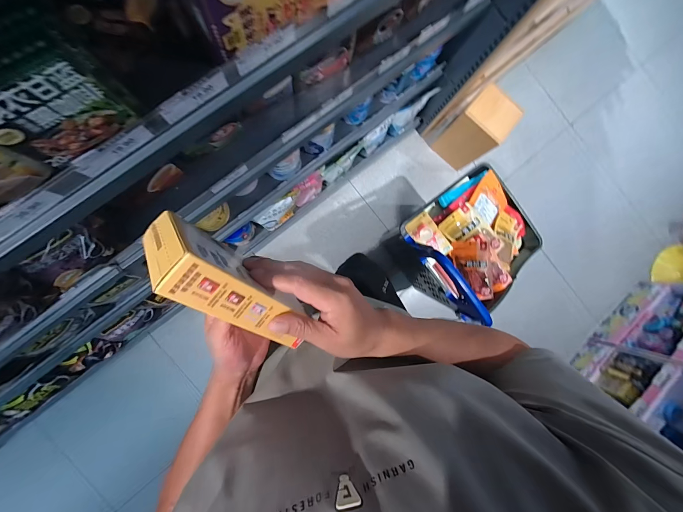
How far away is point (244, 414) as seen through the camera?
317 mm

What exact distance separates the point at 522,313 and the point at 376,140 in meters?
1.26

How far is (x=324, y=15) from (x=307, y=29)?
0.102 feet

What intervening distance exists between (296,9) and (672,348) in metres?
2.00

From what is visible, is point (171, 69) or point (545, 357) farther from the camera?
point (171, 69)

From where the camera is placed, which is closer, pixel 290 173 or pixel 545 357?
pixel 545 357

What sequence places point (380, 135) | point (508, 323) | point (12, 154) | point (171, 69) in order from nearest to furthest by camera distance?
1. point (12, 154)
2. point (171, 69)
3. point (380, 135)
4. point (508, 323)

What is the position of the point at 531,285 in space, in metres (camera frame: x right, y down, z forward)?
(1.047, 0.160, 1.611)

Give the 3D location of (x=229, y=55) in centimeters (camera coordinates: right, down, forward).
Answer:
(-15.4, -27.4, 39.9)

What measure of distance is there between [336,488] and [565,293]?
5.875ft

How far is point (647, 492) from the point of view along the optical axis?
0.17 m

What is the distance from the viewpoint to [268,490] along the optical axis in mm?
225

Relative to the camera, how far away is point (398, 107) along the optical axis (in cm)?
110.9

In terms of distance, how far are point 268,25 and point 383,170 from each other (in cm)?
112.9

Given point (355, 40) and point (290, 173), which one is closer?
point (355, 40)

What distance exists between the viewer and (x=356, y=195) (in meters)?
1.46

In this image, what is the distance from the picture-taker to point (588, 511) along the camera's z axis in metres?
0.17

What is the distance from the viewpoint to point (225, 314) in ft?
0.80

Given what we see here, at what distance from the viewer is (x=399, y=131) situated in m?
1.33

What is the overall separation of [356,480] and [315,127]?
2.406 feet

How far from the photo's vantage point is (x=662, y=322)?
1.46 meters

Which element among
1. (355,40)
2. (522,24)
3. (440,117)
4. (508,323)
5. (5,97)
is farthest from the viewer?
(508,323)

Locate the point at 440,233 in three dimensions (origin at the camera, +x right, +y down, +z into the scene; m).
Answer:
(0.320, -0.074, 0.945)
